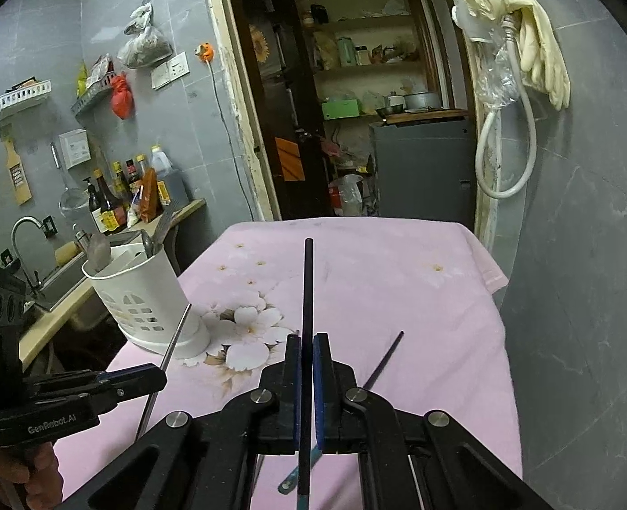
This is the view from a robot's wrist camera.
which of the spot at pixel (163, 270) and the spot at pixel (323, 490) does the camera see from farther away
Probably the spot at pixel (163, 270).

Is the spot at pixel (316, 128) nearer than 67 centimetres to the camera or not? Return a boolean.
False

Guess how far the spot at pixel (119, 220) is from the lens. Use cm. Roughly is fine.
About 83 centimetres.

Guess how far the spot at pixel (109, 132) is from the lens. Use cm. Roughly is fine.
Approximately 84 centimetres.

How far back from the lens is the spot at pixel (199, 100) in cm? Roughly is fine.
71 centimetres.

